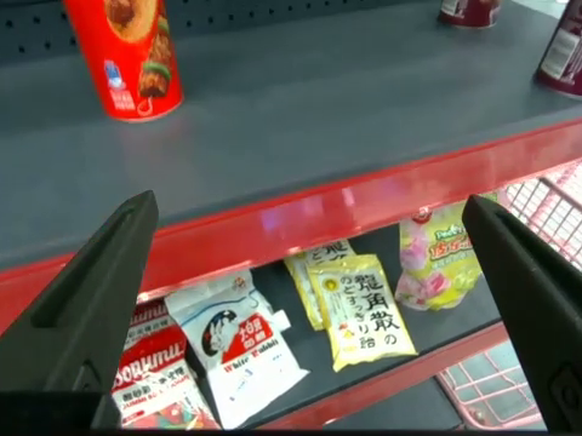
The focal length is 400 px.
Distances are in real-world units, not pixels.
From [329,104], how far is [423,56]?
148 millimetres

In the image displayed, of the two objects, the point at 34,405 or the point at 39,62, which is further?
the point at 39,62

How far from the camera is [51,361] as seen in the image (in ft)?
0.23

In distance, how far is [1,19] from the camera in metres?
0.39

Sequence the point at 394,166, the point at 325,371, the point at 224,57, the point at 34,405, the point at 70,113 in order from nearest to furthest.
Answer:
the point at 34,405, the point at 394,166, the point at 70,113, the point at 224,57, the point at 325,371

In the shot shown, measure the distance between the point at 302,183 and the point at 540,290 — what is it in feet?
0.61

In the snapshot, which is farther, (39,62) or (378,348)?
(378,348)

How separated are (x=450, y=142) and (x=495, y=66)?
0.520ft

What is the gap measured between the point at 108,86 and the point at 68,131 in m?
0.05

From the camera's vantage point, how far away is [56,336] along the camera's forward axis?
0.246 ft

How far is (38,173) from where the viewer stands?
0.914 ft

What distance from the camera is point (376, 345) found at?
24.06 inches

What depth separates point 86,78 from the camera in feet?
1.29

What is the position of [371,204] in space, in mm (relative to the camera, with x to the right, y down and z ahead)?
(56, -10, 279)

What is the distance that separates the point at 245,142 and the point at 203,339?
1.255 ft

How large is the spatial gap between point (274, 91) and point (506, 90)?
20.6cm

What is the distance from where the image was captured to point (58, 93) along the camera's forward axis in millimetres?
369

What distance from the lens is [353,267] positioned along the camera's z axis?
0.71 meters

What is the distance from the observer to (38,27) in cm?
40.6

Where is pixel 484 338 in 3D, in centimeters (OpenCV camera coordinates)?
(32.4, 20.2, 66.6)

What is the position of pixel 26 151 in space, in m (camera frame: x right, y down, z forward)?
(-0.203, -0.051, 0.300)

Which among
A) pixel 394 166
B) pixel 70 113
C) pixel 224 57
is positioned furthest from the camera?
pixel 224 57

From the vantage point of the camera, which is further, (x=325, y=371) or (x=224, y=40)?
(x=325, y=371)
